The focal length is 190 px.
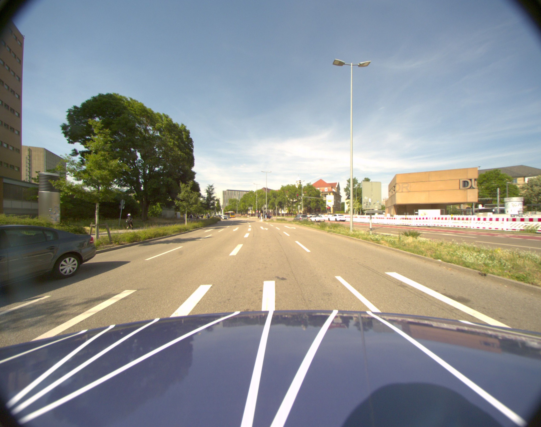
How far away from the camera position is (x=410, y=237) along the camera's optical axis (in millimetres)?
9869

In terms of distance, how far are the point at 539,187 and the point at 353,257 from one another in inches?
4440

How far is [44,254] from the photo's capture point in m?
4.49

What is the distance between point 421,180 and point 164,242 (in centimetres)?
3392

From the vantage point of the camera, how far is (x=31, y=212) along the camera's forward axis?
2107 cm

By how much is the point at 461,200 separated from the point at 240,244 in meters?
32.1

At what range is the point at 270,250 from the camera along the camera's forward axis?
28.9 feet

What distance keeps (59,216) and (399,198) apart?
38188 mm

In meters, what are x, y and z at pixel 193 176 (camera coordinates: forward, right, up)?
(31.78, -13.03, 6.61)

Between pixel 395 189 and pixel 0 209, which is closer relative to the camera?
pixel 0 209

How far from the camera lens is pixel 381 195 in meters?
11.2

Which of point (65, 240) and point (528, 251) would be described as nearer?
point (65, 240)

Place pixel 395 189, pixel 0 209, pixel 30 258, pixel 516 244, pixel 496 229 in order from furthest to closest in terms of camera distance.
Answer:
pixel 395 189 > pixel 0 209 > pixel 496 229 > pixel 516 244 > pixel 30 258

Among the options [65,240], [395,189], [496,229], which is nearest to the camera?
[65,240]

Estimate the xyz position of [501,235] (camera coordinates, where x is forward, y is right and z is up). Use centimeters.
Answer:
(1254, 1517, -134)

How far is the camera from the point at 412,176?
28.6 m

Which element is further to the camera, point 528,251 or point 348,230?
point 348,230

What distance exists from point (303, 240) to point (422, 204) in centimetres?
3000

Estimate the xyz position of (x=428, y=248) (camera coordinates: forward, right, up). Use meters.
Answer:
(7.70, 6.36, -1.31)

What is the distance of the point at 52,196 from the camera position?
12.6 meters

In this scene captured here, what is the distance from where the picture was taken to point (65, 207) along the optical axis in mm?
16082

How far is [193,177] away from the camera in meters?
31.2

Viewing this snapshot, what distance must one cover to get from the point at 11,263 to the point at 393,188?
135 ft
